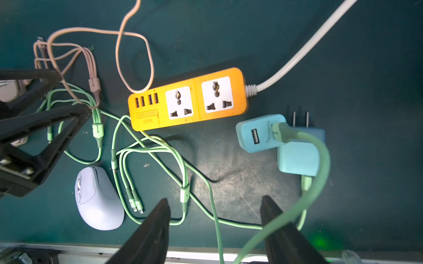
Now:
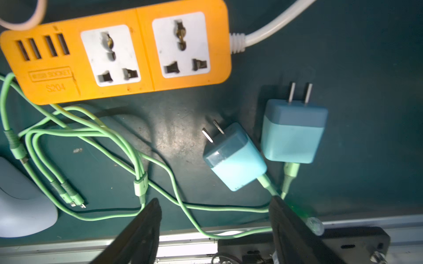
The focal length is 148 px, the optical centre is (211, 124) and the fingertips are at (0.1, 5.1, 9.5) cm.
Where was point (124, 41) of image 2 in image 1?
[186, 94]
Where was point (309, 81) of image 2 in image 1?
[309, 110]
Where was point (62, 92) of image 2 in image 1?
[150, 123]
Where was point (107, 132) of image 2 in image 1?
[170, 148]
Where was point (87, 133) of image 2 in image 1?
[157, 149]
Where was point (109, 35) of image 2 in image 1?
[179, 92]
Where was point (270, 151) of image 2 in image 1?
[283, 164]
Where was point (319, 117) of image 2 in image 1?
[318, 134]
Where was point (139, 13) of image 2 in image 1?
[195, 80]
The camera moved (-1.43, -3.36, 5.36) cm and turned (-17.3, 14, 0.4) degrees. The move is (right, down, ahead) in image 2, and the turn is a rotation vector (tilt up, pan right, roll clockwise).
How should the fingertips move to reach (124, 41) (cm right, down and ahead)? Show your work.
Match in image 1: (186, 94)
Lens distortion: small
Without the rotation = (186, 94) rotated by (17.3, -14, -0.4) degrees = (140, 38)
Shift in x = 140 − 124 = 16 px
Pixels from centre = 140 − 211 = -71 px
Depth = (focal length × move right − pixels from centre × move ahead) / shift = (148 × (-1.43) − (-71) × 5.36) / 16 = (-211.64 − (-380.56)) / 16 = 168.92 / 16 = 10.6 cm
Right of the camera ≈ -6.3 cm
Down from the camera ≈ -5.5 cm
From the fingertips = (right, down, depth) − fingertips = (-6.3, -5.5, 10.6) − (0.1, 5.1, 9.5) = (-6.4, -10.6, 1.1) cm
Between the fingers? no
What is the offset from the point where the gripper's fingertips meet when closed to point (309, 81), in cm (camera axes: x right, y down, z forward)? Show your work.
Match in image 1: (309, 110)
Lens distortion: small
Without the rotation = (309, 110) rotated by (17.3, -14, -0.4) degrees = (268, 66)
Shift in x = 268 − 309 = -41 px
Pixels from centre = 268 − 211 = 57 px
Depth = (focal length × move right − pixels from centre × move ahead) / shift = (148 × (-1.43) − 57 × 5.36) / (-41) = (-211.64 − 305.52) / (-41) = -517.16 / (-41) = 12.6 cm
Right of the camera ≈ 8.3 cm
Down from the camera ≈ -3.4 cm
From the fingertips = (right, down, depth) − fingertips = (8.3, -3.4, 12.6) − (0.1, 5.1, 9.5) = (8.2, -8.5, 3.1) cm
Between the fingers? no
